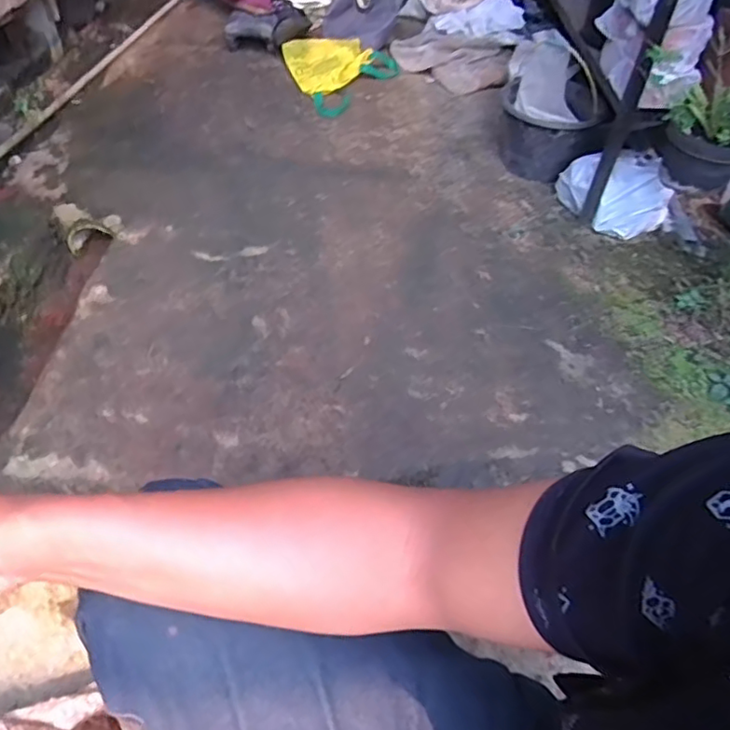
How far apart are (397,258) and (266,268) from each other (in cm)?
31.2

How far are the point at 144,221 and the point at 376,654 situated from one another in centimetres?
147.0

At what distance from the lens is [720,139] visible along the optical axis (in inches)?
46.26

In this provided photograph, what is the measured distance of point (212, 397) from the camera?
112.8cm

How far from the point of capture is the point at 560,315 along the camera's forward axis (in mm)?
1336

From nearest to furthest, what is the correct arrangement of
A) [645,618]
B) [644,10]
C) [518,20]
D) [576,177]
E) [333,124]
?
[645,618], [644,10], [576,177], [333,124], [518,20]

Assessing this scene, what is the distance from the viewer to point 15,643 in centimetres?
79.8

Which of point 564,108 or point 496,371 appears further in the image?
point 564,108

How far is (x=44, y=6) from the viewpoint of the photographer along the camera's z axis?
6.648 ft

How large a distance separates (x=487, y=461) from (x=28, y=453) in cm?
80.2

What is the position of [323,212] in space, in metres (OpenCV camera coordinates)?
(-0.110, -0.400, 1.552)

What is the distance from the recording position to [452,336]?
1.284 m

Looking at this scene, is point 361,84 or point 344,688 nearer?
point 344,688

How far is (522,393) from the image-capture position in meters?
1.200

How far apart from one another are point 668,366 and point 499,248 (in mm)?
484

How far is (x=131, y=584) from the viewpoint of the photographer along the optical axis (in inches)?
13.79

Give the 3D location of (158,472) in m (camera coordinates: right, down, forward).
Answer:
(-0.351, 0.181, 1.013)

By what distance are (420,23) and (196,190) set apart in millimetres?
1331

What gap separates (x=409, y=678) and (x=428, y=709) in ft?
0.077

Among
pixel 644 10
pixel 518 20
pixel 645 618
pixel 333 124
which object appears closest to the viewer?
pixel 645 618

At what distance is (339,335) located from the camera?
1260mm

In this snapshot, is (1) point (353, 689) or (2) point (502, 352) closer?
(1) point (353, 689)

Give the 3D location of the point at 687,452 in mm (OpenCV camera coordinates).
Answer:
(145, 39, 273)
